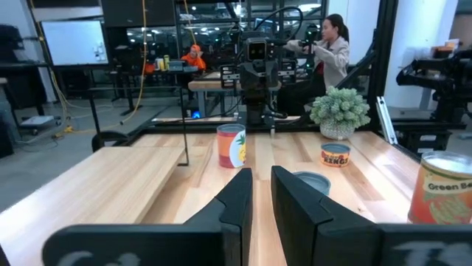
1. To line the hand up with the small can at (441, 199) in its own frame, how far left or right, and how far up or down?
right by 25.4 cm, down by 12.9 cm
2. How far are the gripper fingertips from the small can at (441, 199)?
about 33.0 cm
